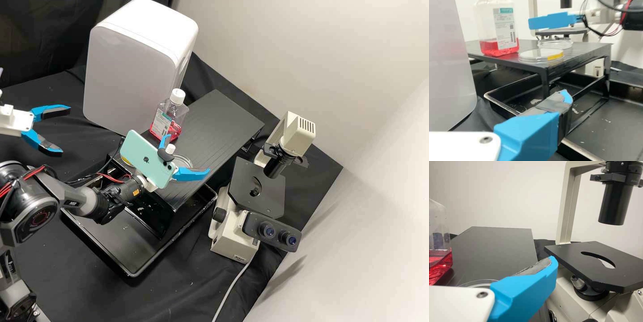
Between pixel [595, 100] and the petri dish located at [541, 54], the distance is 249 mm.
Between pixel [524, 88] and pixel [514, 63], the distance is 238 mm.
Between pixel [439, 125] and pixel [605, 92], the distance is 417 mm.
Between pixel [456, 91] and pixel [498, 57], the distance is 131 mm.
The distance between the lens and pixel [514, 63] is 347 mm.
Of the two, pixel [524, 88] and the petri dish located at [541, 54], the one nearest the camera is the petri dish located at [541, 54].
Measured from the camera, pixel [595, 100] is 498 mm away.
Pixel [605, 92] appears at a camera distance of 501 mm.
